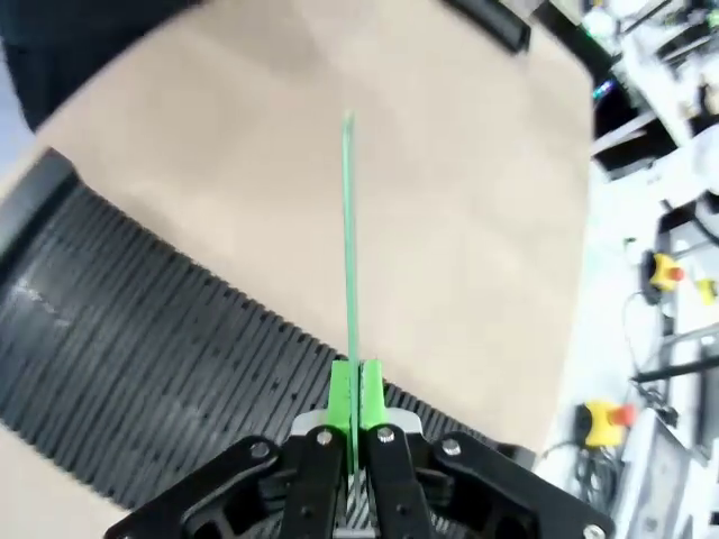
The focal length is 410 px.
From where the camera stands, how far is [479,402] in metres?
0.371

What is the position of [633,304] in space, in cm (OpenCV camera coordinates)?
(66.0, 7.0, 82.4)

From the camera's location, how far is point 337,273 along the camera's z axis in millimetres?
345

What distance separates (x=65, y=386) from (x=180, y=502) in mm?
200

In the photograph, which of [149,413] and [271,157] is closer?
[149,413]

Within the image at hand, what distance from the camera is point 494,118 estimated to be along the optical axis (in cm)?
51.8

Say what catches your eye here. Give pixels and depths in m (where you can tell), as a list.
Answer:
- PCB (351,247)
- rack (135,348): 0.239 m

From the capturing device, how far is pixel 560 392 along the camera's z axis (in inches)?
16.80

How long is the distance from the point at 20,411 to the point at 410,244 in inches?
14.08

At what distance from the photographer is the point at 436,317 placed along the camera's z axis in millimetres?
377

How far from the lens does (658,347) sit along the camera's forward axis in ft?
2.705

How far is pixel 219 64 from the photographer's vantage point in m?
0.354

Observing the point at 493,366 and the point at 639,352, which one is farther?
the point at 639,352

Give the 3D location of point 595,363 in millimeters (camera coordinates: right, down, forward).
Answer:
(470, 174, 700)

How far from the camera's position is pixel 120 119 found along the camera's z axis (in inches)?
11.63

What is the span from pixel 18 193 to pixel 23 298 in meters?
0.072

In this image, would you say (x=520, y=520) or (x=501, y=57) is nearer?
(x=520, y=520)

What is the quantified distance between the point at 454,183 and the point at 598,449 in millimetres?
582
